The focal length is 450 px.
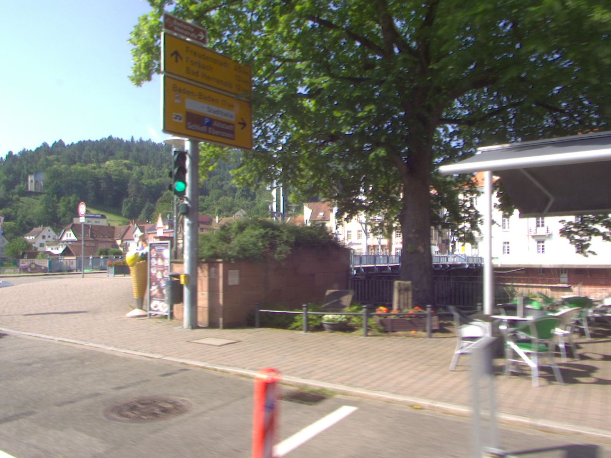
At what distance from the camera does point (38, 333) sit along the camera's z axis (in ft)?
28.8

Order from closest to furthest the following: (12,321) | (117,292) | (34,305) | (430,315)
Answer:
(430,315), (12,321), (34,305), (117,292)

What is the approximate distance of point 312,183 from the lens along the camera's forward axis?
568 inches

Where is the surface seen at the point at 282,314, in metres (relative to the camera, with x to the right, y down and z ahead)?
(-0.52, 1.85, 10.12)

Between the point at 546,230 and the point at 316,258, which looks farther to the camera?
the point at 546,230

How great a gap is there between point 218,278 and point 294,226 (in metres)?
2.86

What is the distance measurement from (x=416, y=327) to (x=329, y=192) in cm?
707

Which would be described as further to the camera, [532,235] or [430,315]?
[532,235]

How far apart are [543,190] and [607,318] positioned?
2697mm

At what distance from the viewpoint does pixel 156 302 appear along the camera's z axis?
34.4 ft

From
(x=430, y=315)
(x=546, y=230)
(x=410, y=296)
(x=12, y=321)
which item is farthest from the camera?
(x=546, y=230)

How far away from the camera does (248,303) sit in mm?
9899

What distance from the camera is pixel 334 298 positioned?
996cm

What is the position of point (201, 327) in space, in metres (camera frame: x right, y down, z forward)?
(-2.12, 1.94, 9.27)

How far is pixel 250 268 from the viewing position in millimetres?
10010

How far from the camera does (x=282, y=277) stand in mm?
10907

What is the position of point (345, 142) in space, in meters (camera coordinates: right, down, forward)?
(0.91, -1.86, 10.14)

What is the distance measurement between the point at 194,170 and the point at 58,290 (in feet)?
28.8

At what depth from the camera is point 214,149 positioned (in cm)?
1200

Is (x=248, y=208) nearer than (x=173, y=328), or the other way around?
(x=173, y=328)

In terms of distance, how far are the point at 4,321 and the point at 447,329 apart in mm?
9636

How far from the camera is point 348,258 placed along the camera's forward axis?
44.3 feet

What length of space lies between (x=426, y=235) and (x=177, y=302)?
5.86 metres
